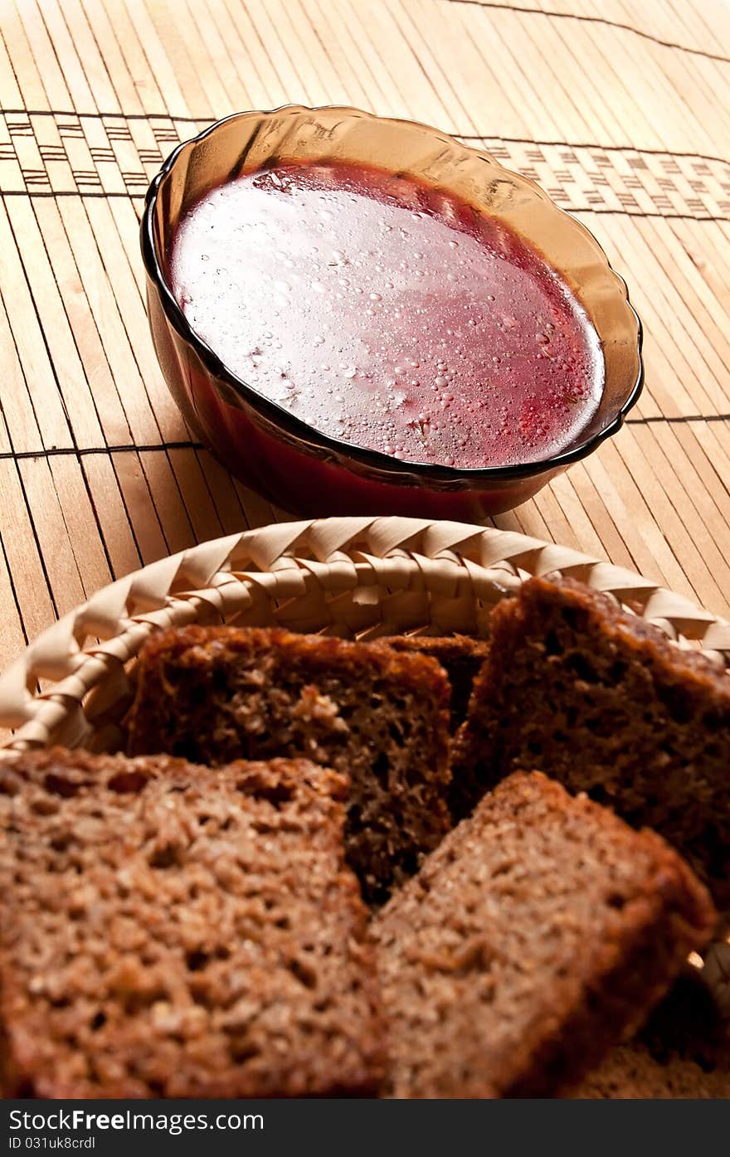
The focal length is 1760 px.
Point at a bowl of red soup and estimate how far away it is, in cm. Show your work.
Location: (382, 315)
Edge pixels: (146, 217), (621, 415)
Size in pixels = √((621 − 146)² + (415 − 217)²) = 515 px
True size ≈ 13.8 cm
Distance from the camera = focal length × true size ÷ size in pixels = 1760 × 13.8 ÷ 515 = 47.2 cm
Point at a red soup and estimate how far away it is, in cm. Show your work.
Location: (387, 316)
Edge pixels: (179, 226), (596, 406)
Size in pixels = √((596 − 179)² + (406 − 226)²) = 454 px
True size ≈ 12.2 cm
Distance from the camera = focal length × true size ÷ size in pixels = 1760 × 12.2 ÷ 454 = 47.3 cm
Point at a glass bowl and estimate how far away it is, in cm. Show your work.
Location: (290, 439)
Edge pixels: (141, 227), (620, 421)
Size in pixels = √((620 − 141)² + (421 − 227)²) = 517 px
True size ≈ 13.5 cm
Distance from the camera = focal length × true size ÷ size in pixels = 1760 × 13.5 ÷ 517 = 46.0 cm
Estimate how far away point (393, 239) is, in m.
0.494
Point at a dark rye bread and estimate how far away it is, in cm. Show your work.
Location: (529, 945)
Edge pixels: (387, 1078), (656, 835)
Size in pixels = √((656 − 387)² + (1078 − 835)²) = 363 px
True size ≈ 7.1 cm
Distance from the camera = focal length × true size ÷ size in pixels = 1760 × 7.1 ÷ 363 = 34.4 cm
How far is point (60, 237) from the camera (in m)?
0.513
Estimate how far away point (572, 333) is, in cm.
49.5
